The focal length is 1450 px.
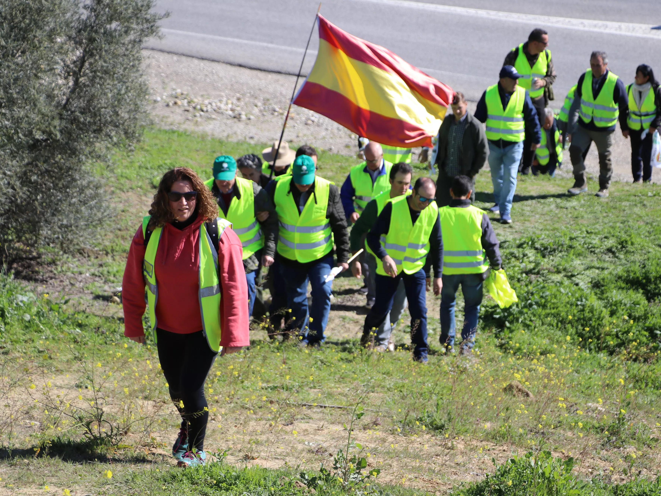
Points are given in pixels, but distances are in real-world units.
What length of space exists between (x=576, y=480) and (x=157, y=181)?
14946 millimetres

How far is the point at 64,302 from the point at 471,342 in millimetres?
4439

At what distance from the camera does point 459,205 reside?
14996 mm

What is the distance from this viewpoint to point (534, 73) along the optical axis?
23.8 metres

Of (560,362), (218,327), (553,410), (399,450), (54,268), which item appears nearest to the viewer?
(218,327)

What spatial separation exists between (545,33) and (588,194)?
2799 mm

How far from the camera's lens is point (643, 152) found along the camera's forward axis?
25.9 meters

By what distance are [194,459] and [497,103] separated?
12249mm

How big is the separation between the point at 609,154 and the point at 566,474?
48.9 ft

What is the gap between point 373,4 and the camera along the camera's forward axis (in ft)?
137

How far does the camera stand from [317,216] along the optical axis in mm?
14994

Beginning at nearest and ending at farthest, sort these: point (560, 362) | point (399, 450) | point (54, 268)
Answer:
1. point (399, 450)
2. point (560, 362)
3. point (54, 268)

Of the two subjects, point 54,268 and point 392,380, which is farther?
point 54,268

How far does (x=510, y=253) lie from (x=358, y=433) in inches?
350

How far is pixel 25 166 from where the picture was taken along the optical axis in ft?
57.7

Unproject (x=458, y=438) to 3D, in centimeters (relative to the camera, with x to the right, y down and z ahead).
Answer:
(104, 154, 1172)

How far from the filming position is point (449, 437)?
11.6m

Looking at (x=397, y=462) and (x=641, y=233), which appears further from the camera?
(x=641, y=233)

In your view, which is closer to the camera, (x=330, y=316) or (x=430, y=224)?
(x=430, y=224)

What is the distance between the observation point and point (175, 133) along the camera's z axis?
27.5 metres

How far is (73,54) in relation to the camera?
17.9m

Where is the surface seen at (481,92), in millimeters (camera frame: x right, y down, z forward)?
(3329, -3417, 31782)

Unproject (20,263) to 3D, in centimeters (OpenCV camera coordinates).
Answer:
(-406, 20, 1895)
